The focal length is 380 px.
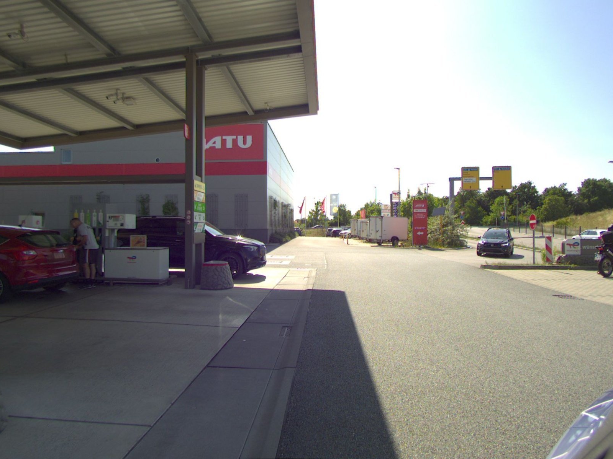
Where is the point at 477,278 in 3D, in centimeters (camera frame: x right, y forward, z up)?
(533, 1217, -147)

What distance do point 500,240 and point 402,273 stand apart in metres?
12.8

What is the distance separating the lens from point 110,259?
30.7ft

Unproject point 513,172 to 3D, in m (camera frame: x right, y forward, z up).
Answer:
(28.25, 53.21, 7.52)

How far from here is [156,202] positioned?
1162 inches

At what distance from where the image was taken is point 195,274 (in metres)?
9.73

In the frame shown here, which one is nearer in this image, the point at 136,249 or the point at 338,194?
the point at 136,249

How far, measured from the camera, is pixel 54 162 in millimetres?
29909

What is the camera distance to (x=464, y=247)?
2882 cm

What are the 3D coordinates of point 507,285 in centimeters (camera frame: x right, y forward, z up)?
(553, 1077, -149)

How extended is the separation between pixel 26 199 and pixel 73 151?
5553 millimetres

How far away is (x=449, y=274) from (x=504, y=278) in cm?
160

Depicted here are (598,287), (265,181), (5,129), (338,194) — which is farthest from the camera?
(338,194)

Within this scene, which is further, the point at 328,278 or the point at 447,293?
the point at 328,278

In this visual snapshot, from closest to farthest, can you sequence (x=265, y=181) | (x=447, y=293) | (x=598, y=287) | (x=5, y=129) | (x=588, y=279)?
(x=447, y=293), (x=598, y=287), (x=588, y=279), (x=5, y=129), (x=265, y=181)

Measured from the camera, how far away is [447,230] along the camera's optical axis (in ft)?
103

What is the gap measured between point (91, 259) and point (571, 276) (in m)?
13.8

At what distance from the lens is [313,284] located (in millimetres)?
10077

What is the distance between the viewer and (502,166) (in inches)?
2021

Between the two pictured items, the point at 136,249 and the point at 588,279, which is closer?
the point at 136,249

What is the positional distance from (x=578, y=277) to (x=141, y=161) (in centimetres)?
2841

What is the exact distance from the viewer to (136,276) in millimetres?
9316

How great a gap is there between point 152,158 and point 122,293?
23822mm
